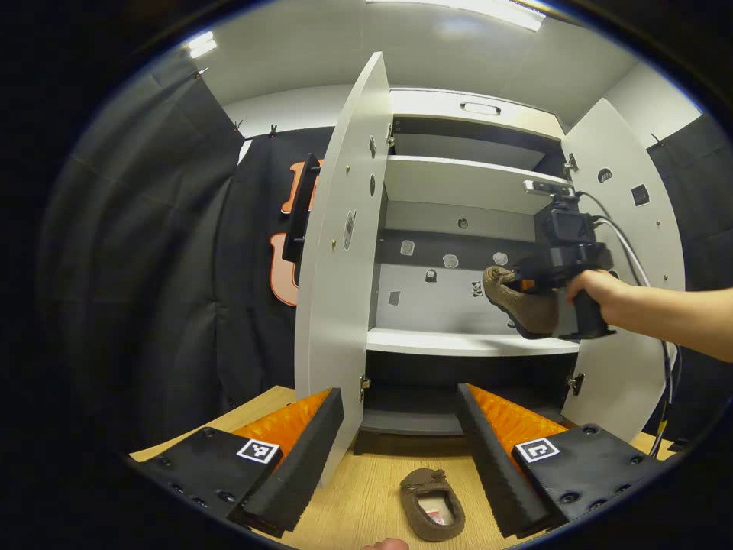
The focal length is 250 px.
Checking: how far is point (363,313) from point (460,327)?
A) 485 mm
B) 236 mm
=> A) 485 mm
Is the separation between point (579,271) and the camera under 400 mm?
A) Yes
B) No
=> A) Yes
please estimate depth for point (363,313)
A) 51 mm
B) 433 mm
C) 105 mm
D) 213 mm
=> B) 433 mm
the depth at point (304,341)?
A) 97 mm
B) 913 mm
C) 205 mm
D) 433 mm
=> C) 205 mm
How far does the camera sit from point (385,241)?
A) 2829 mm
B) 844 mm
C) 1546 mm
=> B) 844 mm
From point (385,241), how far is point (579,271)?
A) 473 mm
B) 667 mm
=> B) 667 mm
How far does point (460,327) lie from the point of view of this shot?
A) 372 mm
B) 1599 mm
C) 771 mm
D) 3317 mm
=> C) 771 mm
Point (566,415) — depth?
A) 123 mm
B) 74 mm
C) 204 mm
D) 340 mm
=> D) 340 mm
